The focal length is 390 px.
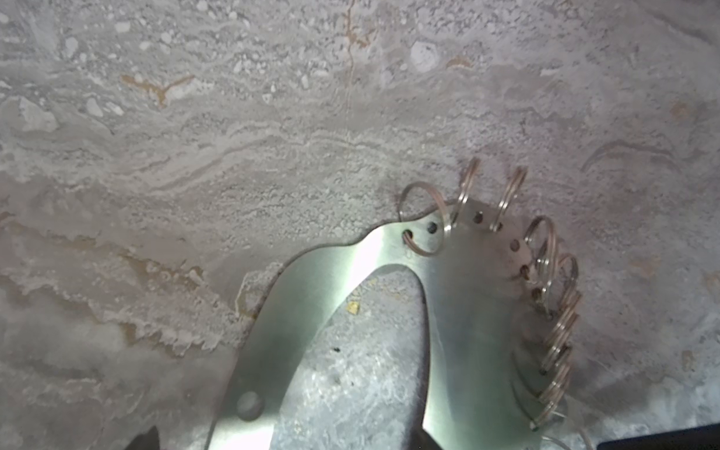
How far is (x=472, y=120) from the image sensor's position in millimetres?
154

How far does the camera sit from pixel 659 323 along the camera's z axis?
7.71 inches

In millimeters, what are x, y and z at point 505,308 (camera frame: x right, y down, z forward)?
(53, 30, 163)

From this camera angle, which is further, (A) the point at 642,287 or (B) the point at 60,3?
(A) the point at 642,287

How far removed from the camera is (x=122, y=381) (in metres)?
0.108

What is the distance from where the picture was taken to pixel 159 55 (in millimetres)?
109

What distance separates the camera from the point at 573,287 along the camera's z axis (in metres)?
0.176

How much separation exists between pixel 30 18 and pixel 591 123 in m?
0.199

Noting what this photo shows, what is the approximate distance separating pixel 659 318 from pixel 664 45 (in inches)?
4.19

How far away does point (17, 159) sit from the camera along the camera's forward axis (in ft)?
0.309

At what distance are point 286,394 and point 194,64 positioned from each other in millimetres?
104

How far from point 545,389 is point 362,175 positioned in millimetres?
110

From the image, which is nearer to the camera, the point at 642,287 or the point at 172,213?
the point at 172,213

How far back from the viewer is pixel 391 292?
144 millimetres

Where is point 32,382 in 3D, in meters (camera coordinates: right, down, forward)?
(-0.094, 0.043, 0.097)

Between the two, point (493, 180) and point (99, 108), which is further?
point (493, 180)

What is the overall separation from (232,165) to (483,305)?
0.104m

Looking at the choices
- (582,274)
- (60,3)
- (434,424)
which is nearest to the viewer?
(60,3)

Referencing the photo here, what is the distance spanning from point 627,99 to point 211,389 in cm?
19.1

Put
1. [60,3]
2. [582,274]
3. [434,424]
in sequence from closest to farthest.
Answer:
[60,3] < [434,424] < [582,274]

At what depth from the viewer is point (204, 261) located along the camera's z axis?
0.117 meters

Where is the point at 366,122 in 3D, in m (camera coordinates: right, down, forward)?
(0.001, -0.033, 0.137)

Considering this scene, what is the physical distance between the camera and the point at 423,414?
0.494 feet
